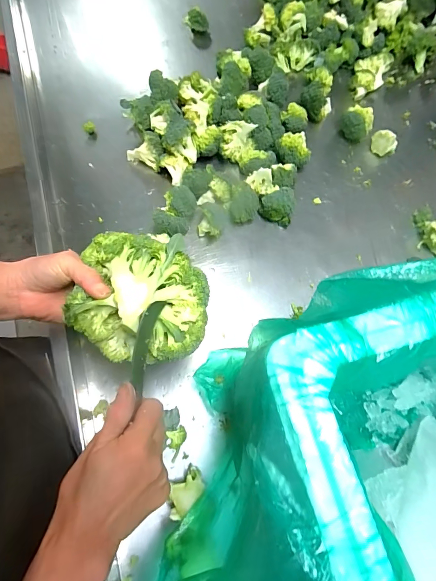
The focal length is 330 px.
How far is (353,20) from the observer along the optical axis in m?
0.685

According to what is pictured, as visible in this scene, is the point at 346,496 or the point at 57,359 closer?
the point at 346,496

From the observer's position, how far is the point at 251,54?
2.001 ft

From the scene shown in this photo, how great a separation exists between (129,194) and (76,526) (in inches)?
17.67

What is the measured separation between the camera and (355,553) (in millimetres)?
170

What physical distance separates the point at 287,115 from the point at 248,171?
13.5 cm

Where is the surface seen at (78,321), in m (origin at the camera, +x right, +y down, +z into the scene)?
(-0.134, 0.030, 0.319)

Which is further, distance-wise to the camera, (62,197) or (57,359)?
(62,197)

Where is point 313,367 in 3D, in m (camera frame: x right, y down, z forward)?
(0.057, 0.046, 0.198)

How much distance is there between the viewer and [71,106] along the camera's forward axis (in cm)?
61.3

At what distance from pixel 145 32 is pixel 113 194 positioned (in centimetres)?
101.4

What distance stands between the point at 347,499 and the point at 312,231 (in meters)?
0.434

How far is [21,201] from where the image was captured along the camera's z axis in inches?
58.13

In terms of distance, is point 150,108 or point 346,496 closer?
point 346,496

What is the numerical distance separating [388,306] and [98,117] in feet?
1.968

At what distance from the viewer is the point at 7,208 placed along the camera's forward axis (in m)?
1.483

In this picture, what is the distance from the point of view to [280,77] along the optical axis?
1.957 feet

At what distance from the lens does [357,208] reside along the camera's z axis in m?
0.564

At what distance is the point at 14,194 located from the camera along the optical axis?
146.2 cm

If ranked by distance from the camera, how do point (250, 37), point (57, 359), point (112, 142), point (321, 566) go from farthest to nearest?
point (250, 37) → point (112, 142) → point (57, 359) → point (321, 566)

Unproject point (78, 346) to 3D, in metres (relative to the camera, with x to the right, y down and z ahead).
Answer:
(-0.194, 0.078, 0.458)

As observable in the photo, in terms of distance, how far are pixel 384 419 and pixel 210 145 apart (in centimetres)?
46.0

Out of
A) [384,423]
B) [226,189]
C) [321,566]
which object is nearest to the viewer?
[321,566]
